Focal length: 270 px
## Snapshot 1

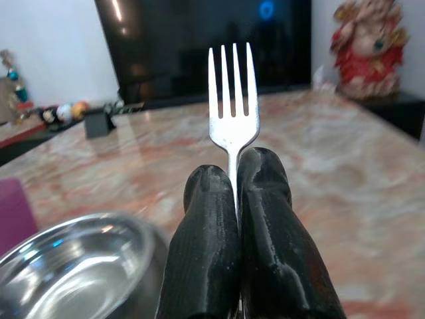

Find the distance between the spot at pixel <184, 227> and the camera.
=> 6.8 centimeters
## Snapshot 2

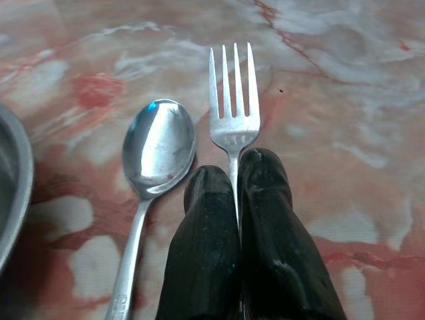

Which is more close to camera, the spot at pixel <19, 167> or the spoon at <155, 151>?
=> the spot at pixel <19, 167>
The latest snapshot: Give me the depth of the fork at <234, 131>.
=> 12.3 centimeters
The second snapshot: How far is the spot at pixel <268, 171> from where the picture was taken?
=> 8.5 centimeters
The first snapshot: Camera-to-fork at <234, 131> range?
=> 11.5 centimeters
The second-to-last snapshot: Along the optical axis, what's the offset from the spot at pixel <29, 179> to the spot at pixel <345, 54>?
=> 69.5 centimeters
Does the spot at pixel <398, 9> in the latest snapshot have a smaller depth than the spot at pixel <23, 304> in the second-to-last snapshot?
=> no
